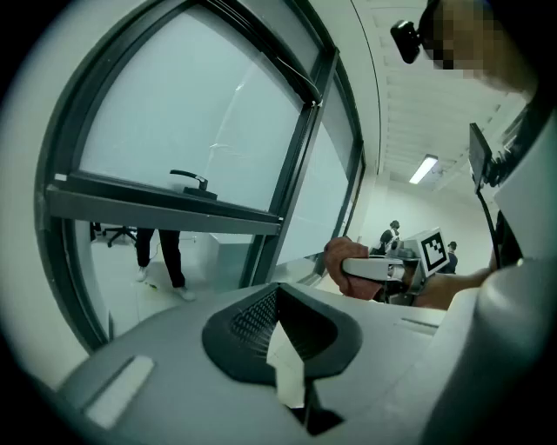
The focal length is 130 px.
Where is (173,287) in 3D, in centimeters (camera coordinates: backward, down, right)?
(-55.8, 35.4, -57.2)

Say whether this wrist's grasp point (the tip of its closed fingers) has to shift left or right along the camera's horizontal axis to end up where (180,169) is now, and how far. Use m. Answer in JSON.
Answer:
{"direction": "left", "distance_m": 0.308}

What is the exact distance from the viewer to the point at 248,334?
6.8 cm

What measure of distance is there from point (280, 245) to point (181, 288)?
60.1 centimetres

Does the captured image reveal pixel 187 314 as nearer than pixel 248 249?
Yes

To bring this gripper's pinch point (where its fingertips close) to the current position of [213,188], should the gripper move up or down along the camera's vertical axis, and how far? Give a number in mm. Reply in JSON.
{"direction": "up", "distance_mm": 176}

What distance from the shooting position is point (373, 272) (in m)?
0.19

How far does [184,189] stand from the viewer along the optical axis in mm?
360

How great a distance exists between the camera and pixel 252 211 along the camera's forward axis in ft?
1.80

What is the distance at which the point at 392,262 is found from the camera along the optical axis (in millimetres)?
175

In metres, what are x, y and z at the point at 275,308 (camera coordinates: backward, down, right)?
(-0.100, 0.073, -0.003)

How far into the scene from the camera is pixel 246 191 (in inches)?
21.78

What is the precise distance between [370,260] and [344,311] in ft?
0.59

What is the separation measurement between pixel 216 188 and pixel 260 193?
0.23 metres

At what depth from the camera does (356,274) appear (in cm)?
20.2

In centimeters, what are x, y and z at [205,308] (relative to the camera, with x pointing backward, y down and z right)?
(-6.1, 4.9, -4.2)

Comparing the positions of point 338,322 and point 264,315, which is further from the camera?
point 264,315

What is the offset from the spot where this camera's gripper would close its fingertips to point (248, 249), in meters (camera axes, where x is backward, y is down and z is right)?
(-0.627, 0.107, -0.185)

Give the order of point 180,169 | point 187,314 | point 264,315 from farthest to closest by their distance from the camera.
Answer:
point 180,169, point 264,315, point 187,314

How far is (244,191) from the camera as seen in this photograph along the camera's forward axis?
0.54 m

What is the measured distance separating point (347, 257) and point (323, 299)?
6.70 inches

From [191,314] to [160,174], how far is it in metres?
0.42

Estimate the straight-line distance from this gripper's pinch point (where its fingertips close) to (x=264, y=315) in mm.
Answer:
35

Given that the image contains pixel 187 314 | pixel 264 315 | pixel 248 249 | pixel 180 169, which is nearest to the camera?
pixel 187 314

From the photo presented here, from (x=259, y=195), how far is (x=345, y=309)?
59.9 centimetres

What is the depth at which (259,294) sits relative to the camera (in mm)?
88
